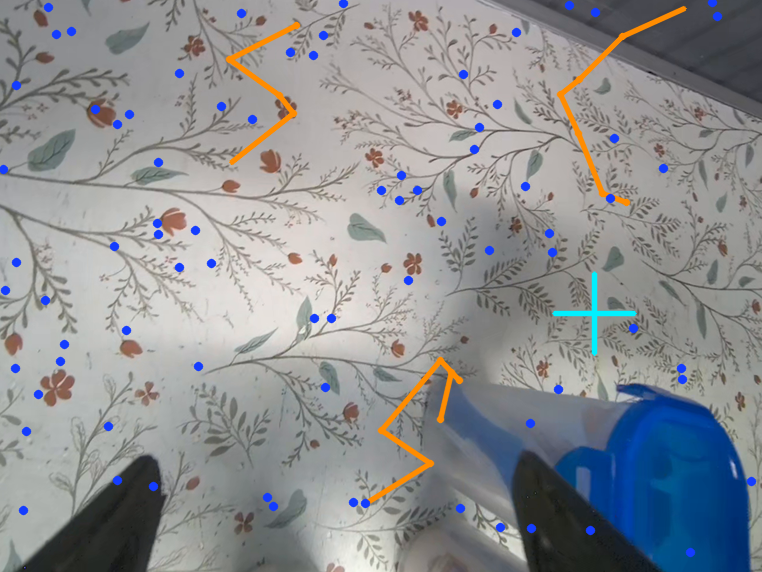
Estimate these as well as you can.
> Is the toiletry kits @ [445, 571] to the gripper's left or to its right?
Right
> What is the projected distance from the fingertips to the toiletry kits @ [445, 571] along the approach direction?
62 mm
